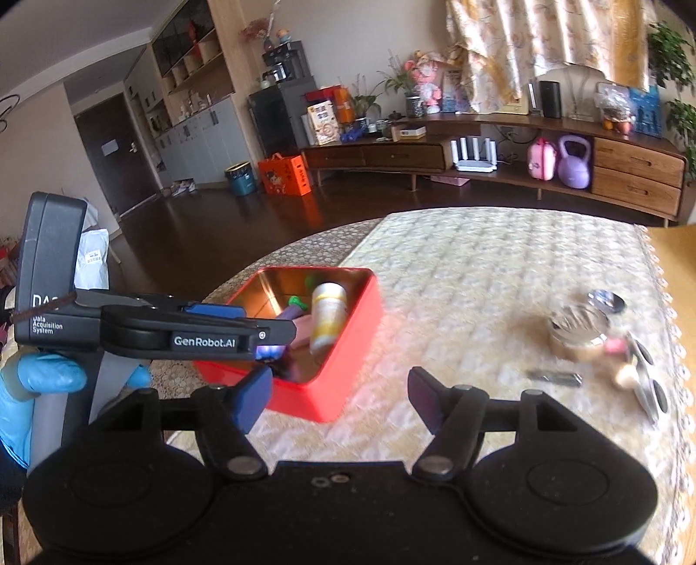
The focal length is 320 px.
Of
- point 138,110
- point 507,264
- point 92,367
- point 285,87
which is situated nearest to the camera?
point 92,367

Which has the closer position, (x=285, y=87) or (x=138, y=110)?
(x=285, y=87)

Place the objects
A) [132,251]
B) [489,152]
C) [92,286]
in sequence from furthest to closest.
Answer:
[132,251] > [489,152] > [92,286]

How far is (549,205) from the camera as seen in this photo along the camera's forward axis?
1455 mm

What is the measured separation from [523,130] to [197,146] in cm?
338.0

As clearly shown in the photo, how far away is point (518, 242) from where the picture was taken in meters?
0.471

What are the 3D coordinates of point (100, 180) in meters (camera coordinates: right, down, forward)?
(-3.779, -1.825, 3.795)

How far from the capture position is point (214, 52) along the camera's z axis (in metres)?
2.299

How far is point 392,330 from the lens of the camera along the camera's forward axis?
1.289ft

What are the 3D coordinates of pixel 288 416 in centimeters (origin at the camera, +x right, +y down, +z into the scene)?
(-5.7, 12.7, 32.6)

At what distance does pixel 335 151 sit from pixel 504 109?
118.0 centimetres

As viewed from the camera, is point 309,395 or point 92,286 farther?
point 92,286

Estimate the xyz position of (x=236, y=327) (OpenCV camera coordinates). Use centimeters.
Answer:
(-6.0, 1.7, 17.8)

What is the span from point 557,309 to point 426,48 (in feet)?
6.425

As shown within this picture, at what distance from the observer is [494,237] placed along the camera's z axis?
0.498 meters

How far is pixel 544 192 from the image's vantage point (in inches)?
60.90

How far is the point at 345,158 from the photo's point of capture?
2095 millimetres

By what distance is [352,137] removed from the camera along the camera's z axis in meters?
2.033

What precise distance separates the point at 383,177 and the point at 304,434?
223.8 centimetres

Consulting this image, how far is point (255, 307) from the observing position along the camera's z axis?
46.4 centimetres

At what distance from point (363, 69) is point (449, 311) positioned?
222.2 centimetres

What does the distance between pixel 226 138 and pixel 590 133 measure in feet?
9.966

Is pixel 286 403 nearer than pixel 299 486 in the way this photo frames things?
No
